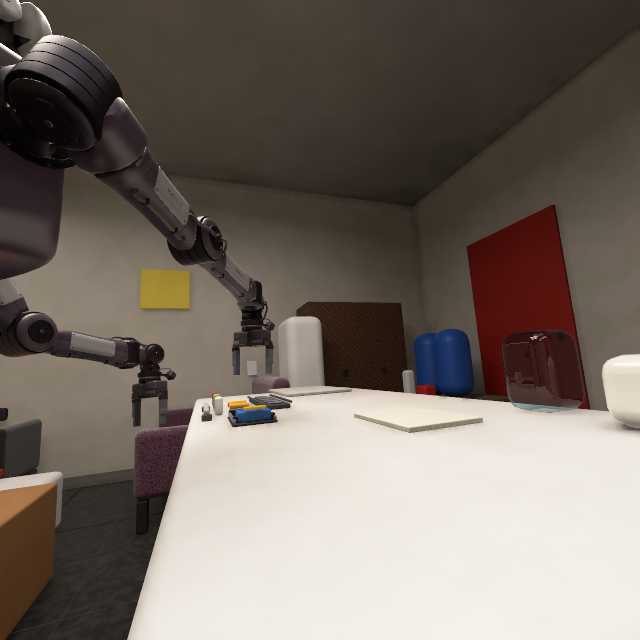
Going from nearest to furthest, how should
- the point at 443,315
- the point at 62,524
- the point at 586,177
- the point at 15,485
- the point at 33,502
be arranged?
the point at 33,502 < the point at 15,485 < the point at 62,524 < the point at 586,177 < the point at 443,315

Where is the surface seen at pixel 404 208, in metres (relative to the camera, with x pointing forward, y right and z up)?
(4.431, 1.147, 1.513)

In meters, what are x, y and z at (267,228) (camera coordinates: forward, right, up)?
(3.730, -0.600, 1.045)

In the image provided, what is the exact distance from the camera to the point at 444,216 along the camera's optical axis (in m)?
3.91

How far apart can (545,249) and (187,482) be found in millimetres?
3195

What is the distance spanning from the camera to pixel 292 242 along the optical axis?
3.81m

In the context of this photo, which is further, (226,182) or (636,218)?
(226,182)

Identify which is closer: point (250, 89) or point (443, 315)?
point (250, 89)

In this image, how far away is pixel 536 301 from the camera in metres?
2.81

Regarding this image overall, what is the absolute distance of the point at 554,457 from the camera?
443 millimetres

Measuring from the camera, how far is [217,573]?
23.0 cm

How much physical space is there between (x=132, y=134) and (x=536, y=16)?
283.0 cm

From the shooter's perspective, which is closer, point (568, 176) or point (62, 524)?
point (62, 524)

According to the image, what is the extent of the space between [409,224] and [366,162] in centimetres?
126.3

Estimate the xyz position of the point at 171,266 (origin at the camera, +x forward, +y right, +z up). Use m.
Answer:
(3.321, -1.510, 0.544)

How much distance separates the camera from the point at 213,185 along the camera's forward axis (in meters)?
3.60

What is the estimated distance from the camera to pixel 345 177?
3.70 metres

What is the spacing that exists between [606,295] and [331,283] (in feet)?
8.13

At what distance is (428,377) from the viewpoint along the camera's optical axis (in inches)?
121.51

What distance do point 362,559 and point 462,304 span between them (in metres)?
3.77

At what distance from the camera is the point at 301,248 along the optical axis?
3.83 m

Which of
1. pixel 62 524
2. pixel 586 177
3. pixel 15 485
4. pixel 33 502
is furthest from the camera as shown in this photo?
pixel 586 177

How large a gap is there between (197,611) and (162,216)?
1.773ft
